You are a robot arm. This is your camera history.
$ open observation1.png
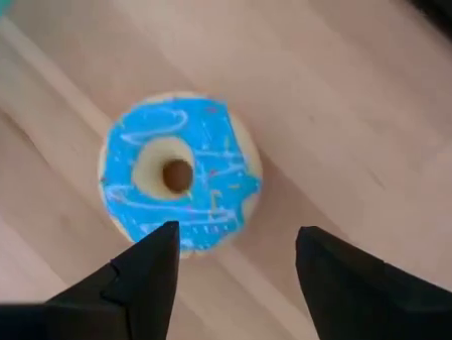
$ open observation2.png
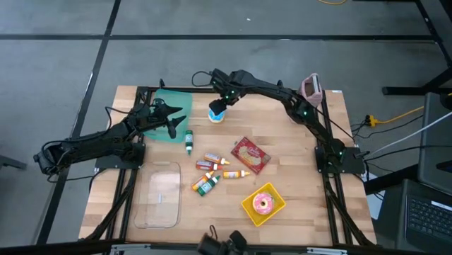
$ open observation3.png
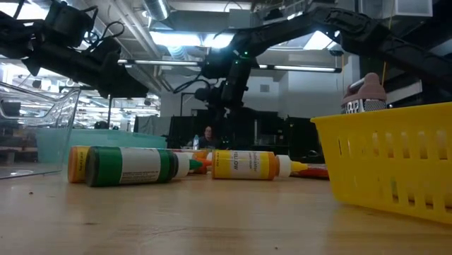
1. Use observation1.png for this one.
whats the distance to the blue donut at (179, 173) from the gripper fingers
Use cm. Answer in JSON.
{"value_cm": 6.7}
